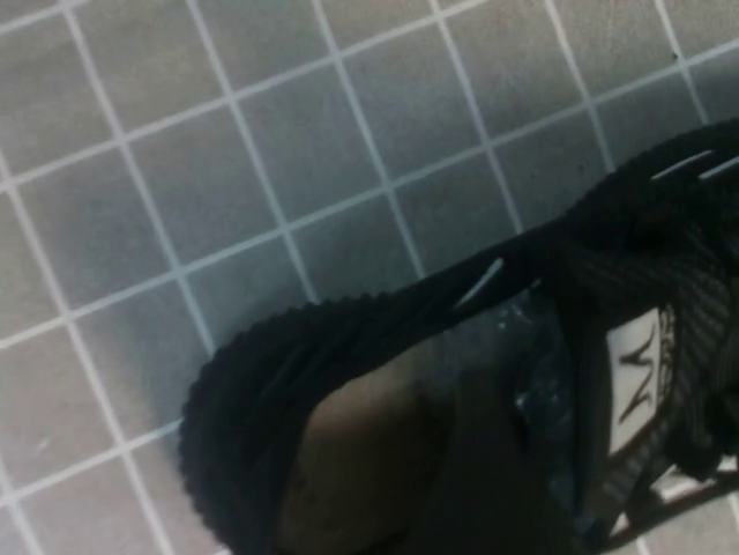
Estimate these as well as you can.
Question: From the camera, how far is pixel column 222, row 221, in mm? No need to be exact. Number only.
Answer: 241

Question: Depth estimate for pixel column 479, row 467, please. [mm] No need to be exact. Number only.
Answer: 80

Question: Report the depth value at pixel column 602, row 172. [mm] No need to be exact. Number only.
Answer: 255

Question: Tell me the distance from the viewpoint to pixel column 484, row 239. [mm] No need to be exact. Number only.
Answer: 251

